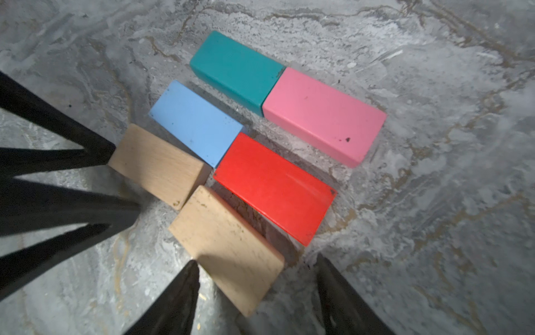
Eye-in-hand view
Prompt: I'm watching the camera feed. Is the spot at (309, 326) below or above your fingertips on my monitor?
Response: Below.

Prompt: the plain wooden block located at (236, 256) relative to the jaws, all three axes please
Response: 0.011m to the left, then 0.011m up, then 0.001m back.

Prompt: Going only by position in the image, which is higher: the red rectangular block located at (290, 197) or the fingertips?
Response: The red rectangular block located at (290, 197).

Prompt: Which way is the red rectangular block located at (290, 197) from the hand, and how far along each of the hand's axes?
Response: 0.015m to the right, then 0.033m up, then 0.013m forward.

